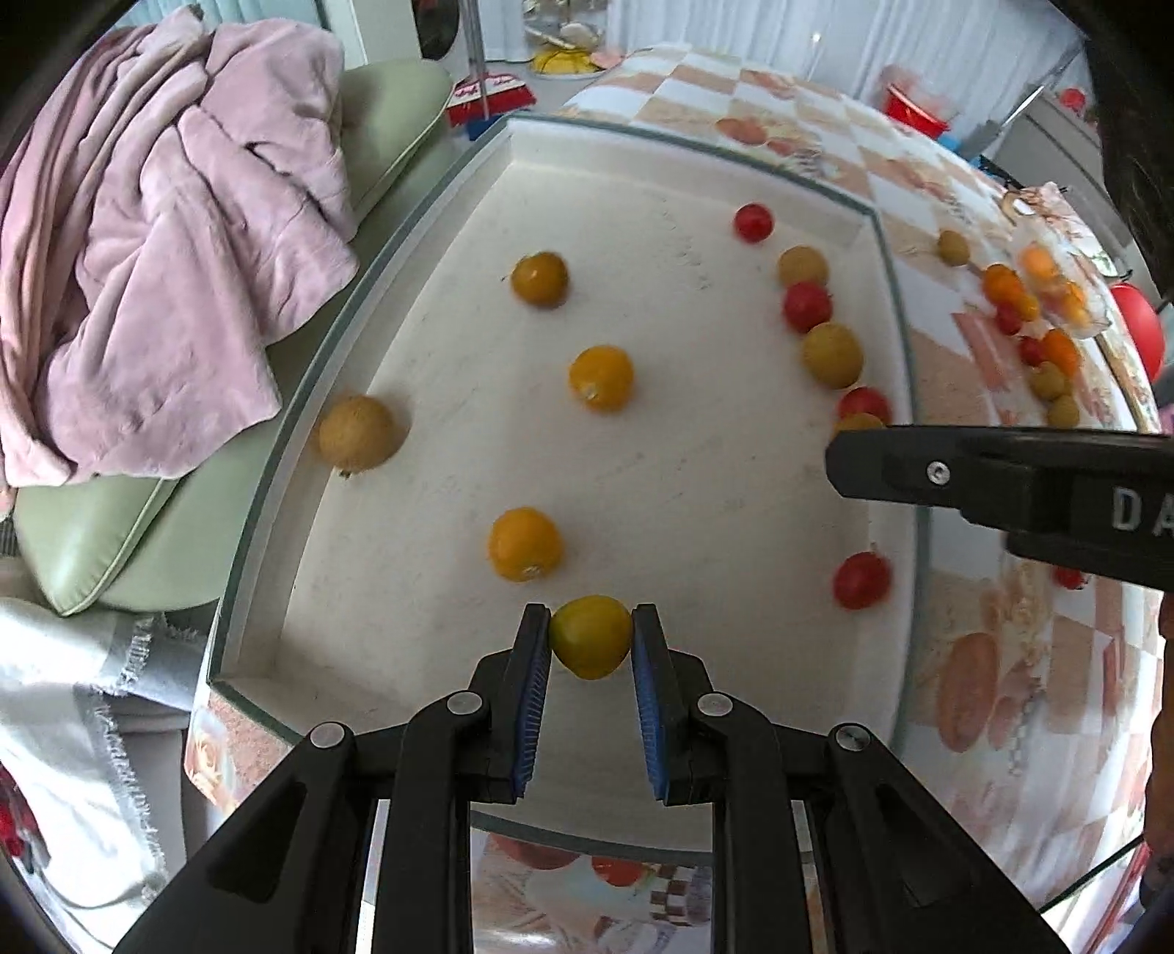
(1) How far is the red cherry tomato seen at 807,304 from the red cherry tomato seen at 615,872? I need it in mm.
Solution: 226 millimetres
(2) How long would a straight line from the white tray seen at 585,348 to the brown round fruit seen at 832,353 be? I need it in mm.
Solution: 96 millimetres
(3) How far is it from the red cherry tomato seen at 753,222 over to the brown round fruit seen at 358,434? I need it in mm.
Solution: 195 millimetres
